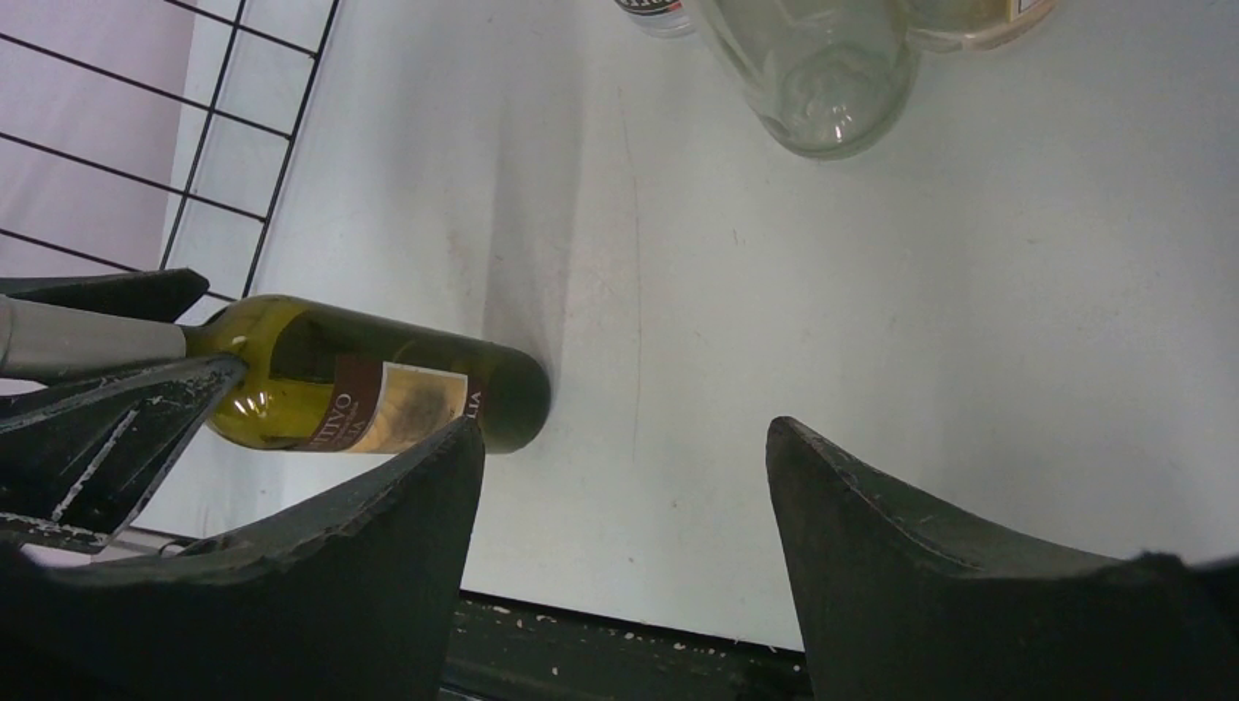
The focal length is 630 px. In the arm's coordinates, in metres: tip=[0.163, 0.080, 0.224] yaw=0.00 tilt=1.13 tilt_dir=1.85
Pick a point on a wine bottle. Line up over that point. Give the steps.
Wine bottle: at (358, 380)
Going straight down, the gripper lands at: (837, 443)
Offset right in the picture ≈ -0.185 m
Offset up in the picture ≈ 0.032 m
Picture right, in the arm's axes = (cos(yaw), sin(yaw)) = (cos(0.00), sin(0.00)) = (1.000, 0.000)
Picture up, in the arm's axes = (-sin(yaw), cos(yaw)) = (0.000, 1.000)
Move = offset right × picture right + offset up × picture up = -0.185 × (1.000, 0.000) + 0.032 × (0.000, 1.000) = (-0.185, 0.032) m
New position = tip + move = (0.163, 0.080) + (-0.185, 0.032) = (-0.022, 0.112) m
Distance to move = √((-0.185)² + 0.032²) = 0.188 m
Lined up already (within 0.02 m)? 0.188 ≥ 0.02, so no
